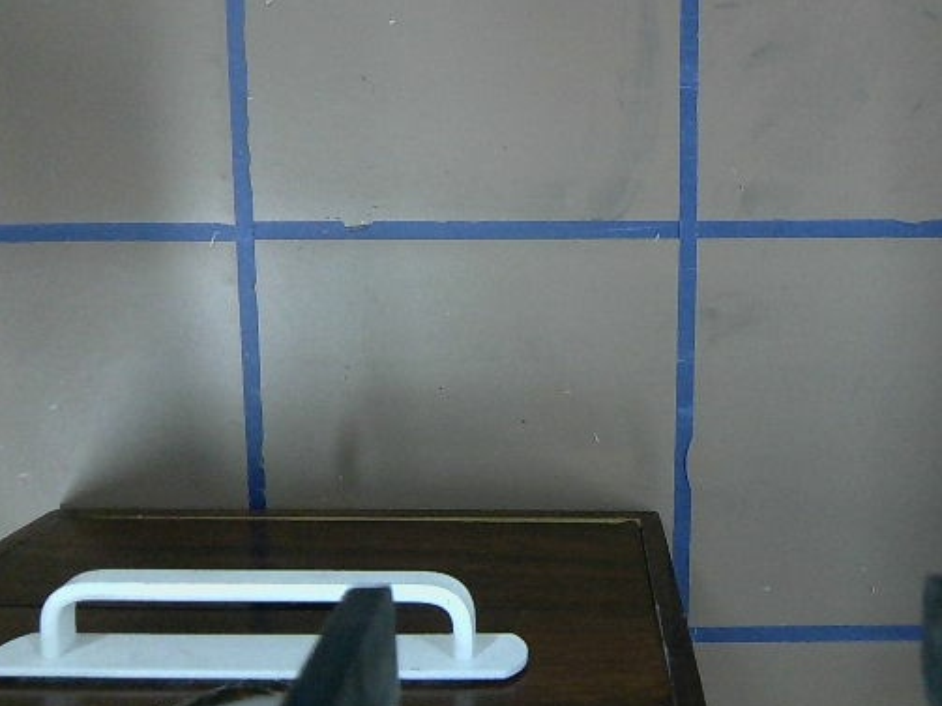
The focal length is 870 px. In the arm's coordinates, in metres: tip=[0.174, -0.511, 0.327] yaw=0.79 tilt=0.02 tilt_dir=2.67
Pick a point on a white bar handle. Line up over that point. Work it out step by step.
White bar handle: pixel (132, 585)
Where the gripper would land: (615, 338)
Gap right in the picture ≈ -0.196 m
Gap up in the picture ≈ -0.072 m
Picture right, in the arm's axes = (cos(yaw), sin(yaw)) = (cos(0.79), sin(0.79)) = (0.704, 0.710)
Picture up, in the arm's axes = (-sin(yaw), cos(yaw)) = (-0.710, 0.704)
Move = gap right · picture right + gap up · picture up = -0.196 · (0.704, 0.710) + (-0.072) · (-0.710, 0.704) = (-0.087, -0.190) m
Goal = tip + move = (0.174, -0.511) + (-0.087, -0.190) = (0.087, -0.701) m
Length of the move = √((-0.087)² + (-0.190)²) = 0.209 m
Already lined up (within 0.02 m)? 0.209 ≥ 0.02, so no
